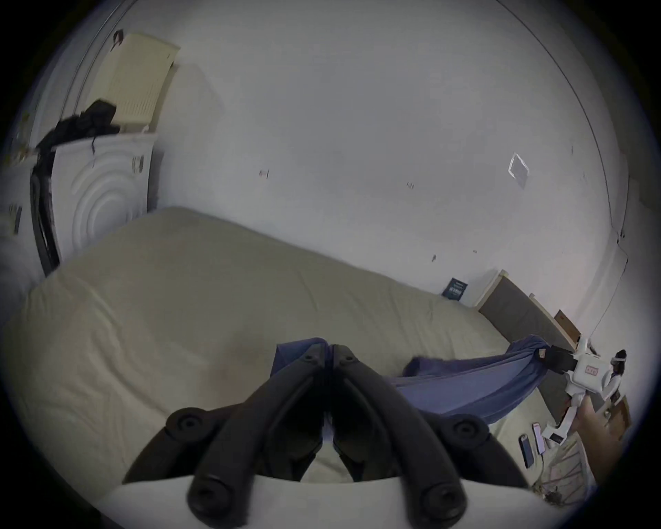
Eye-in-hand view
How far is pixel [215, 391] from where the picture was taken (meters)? 0.241 meters
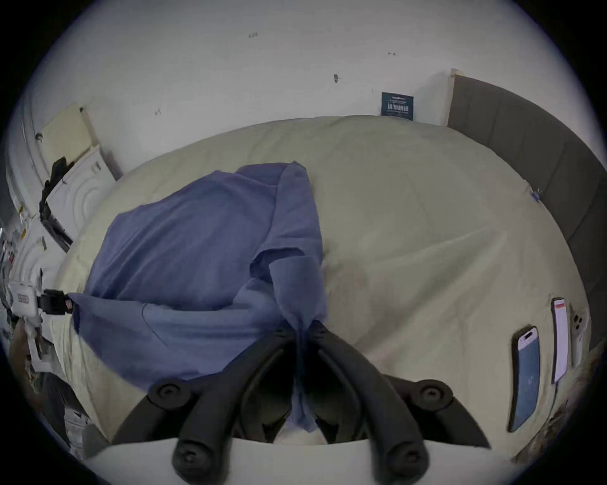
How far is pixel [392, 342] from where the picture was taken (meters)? 0.140 meters
